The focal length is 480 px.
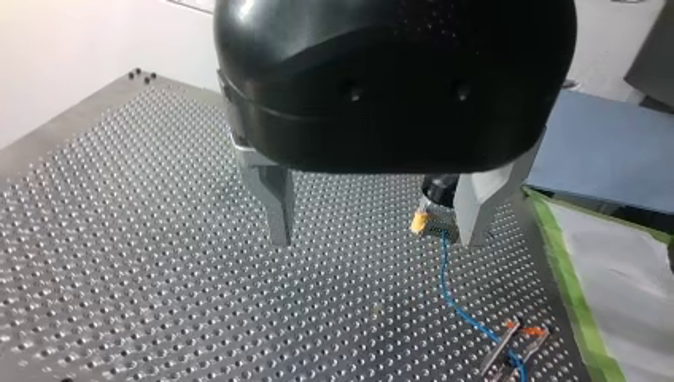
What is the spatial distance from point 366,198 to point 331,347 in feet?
1.066

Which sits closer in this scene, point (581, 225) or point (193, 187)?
point (193, 187)

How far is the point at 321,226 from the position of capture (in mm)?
685

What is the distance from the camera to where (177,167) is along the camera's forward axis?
2.319 feet

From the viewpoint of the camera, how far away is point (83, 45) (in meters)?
1.462

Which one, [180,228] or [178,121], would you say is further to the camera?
[178,121]

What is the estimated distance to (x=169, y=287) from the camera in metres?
0.516

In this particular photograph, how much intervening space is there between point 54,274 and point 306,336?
26.2 centimetres

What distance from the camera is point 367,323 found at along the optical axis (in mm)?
552

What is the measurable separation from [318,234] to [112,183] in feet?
0.916

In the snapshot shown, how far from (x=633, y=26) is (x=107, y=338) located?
5.229 ft

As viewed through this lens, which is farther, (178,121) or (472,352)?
(178,121)

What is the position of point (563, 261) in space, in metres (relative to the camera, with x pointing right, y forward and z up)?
(0.362, 0.794, -0.091)

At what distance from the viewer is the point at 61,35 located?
145.2 cm

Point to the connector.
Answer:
(429, 223)

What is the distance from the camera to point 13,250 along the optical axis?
0.500 meters

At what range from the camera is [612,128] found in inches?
49.43

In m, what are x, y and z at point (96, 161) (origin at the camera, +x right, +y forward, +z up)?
(-0.337, 0.664, 0.061)

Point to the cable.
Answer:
(449, 298)
